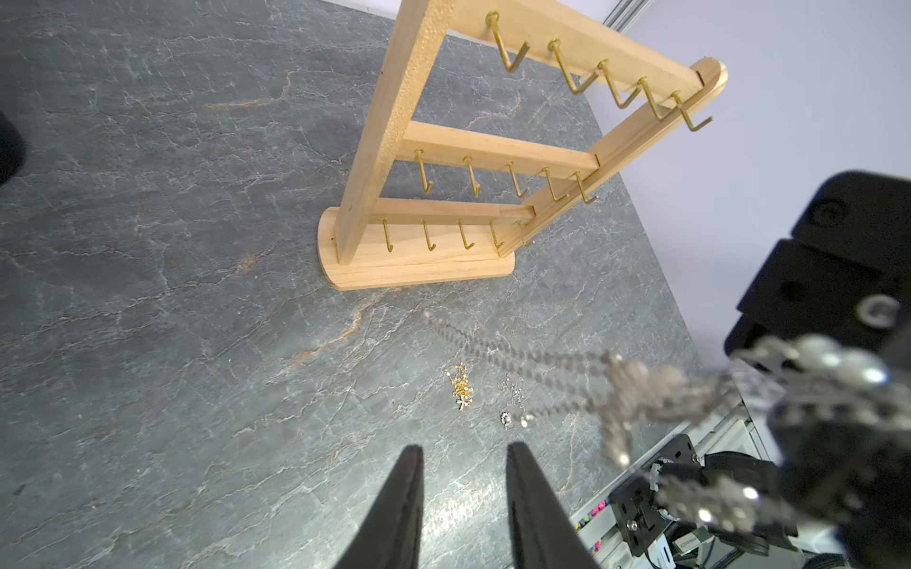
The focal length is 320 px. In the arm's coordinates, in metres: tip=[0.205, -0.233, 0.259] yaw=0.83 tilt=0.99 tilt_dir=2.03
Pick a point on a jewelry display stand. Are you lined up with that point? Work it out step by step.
Jewelry display stand: at (497, 147)
Spot straight below the gripper: (333, 443)
Error right in the image: about 0.062 m
Error up in the image: about 0.194 m
Image right, in the arm's axes = (cos(yaw), sin(yaw)) = (cos(0.83), sin(0.83)) = (0.675, 0.738)
Image up, in the arm's axes = (-sin(yaw), cos(yaw)) = (-0.738, 0.675)
Move = error right * image right + error up * image up = 0.062 * (0.675, 0.738) + 0.194 * (-0.738, 0.675) = (-0.101, 0.177) m
Target = tip + move = (0.205, -0.233) + (-0.101, 0.177) = (0.104, -0.056) m
Distance to move = sqrt((-0.101)^2 + 0.177^2) = 0.204 m
Lined up (within 0.02 m)? 0.204 >= 0.02, so no
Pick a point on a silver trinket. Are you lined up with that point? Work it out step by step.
Silver trinket: at (512, 408)
Spot straight below the gripper: (333, 443)
Error right in the image: about 0.200 m
Error up in the image: about 0.033 m
Image right, in the arm's axes = (cos(yaw), sin(yaw)) = (cos(0.83), sin(0.83)) = (0.675, 0.738)
Image up, in the arm's axes = (-sin(yaw), cos(yaw)) = (-0.738, 0.675)
Move = error right * image right + error up * image up = 0.200 * (0.675, 0.738) + 0.033 * (-0.738, 0.675) = (0.111, 0.170) m
Target = tip + move = (0.205, -0.233) + (0.111, 0.170) = (0.316, -0.063) m
Distance to move = sqrt(0.111^2 + 0.170^2) = 0.203 m
Lined up (within 0.02 m)? 0.203 >= 0.02, so no
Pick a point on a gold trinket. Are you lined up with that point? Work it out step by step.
Gold trinket: at (460, 384)
Spot straight below the gripper: (333, 443)
Error right in the image: about 0.129 m
Error up in the image: about 0.056 m
Image right, in the arm's axes = (cos(yaw), sin(yaw)) = (cos(0.83), sin(0.83)) = (0.675, 0.738)
Image up, in the arm's axes = (-sin(yaw), cos(yaw)) = (-0.738, 0.675)
Move = error right * image right + error up * image up = 0.129 * (0.675, 0.738) + 0.056 * (-0.738, 0.675) = (0.046, 0.133) m
Target = tip + move = (0.205, -0.233) + (0.046, 0.133) = (0.251, -0.100) m
Distance to move = sqrt(0.046^2 + 0.133^2) = 0.141 m
Lined up (within 0.02 m)? 0.141 >= 0.02, so no
